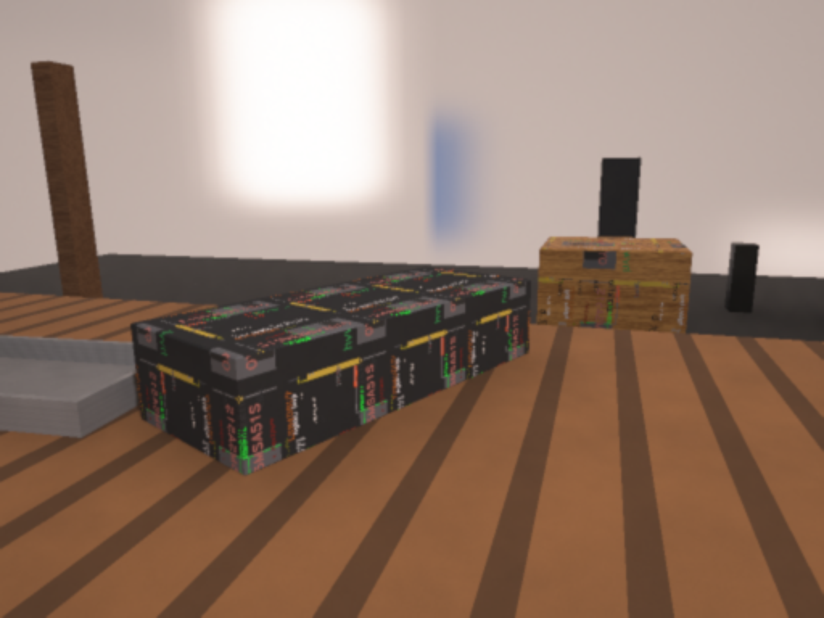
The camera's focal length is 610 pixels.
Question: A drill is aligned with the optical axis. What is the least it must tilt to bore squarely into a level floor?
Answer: 77 degrees

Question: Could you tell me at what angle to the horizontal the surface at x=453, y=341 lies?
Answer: 90 degrees

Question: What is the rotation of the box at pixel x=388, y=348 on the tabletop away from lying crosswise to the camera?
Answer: 49 degrees

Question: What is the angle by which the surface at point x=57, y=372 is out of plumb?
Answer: 90 degrees

